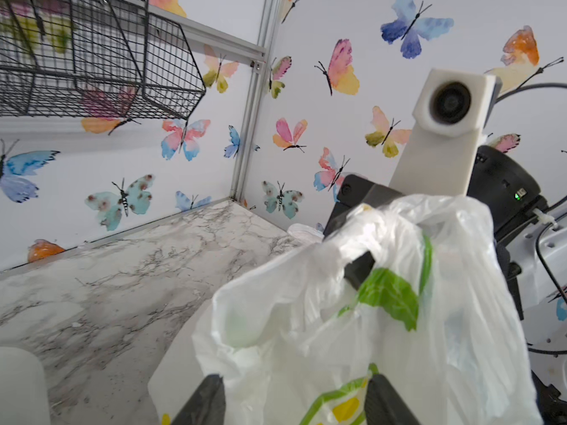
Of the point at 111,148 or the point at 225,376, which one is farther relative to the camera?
the point at 111,148

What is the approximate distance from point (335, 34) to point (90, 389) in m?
0.798

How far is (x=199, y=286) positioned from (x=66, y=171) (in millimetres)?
297

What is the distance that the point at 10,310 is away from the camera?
40.7 centimetres

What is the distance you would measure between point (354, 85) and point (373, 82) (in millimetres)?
46

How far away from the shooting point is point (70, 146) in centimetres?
49.8

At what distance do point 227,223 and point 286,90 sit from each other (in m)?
0.384

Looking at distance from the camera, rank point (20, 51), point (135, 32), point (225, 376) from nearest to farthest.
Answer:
1. point (225, 376)
2. point (20, 51)
3. point (135, 32)

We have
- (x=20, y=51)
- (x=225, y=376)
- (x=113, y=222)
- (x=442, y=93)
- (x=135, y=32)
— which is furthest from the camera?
(x=113, y=222)

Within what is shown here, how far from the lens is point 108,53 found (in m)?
0.477

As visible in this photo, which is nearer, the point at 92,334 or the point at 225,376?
the point at 225,376

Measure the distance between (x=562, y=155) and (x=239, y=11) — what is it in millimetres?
738

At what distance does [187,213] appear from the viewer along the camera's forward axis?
77.7 centimetres

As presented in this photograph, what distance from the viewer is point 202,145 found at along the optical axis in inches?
29.88

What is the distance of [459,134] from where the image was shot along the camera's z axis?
151 mm

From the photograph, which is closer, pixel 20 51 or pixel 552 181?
pixel 20 51

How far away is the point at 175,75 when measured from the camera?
23.02 inches

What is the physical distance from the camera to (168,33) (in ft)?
1.738

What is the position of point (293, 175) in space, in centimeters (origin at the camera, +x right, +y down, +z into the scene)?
(3.2, -10.0, 85.5)

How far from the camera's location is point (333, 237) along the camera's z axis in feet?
0.368

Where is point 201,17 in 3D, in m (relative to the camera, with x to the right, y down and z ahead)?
(-0.167, -0.375, 0.606)

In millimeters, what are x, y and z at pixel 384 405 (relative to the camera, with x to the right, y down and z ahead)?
(28, 50, 75)

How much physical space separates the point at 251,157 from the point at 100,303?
582 millimetres
